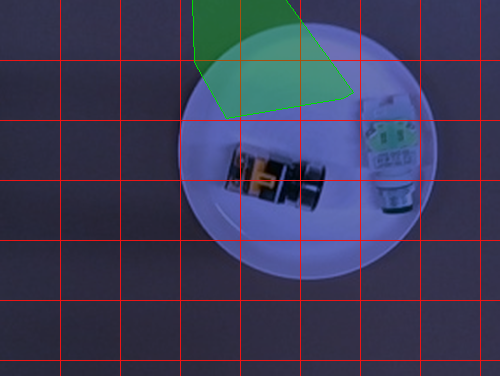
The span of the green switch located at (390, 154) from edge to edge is 36 millimetres.
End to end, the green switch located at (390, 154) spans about 81 millimetres.
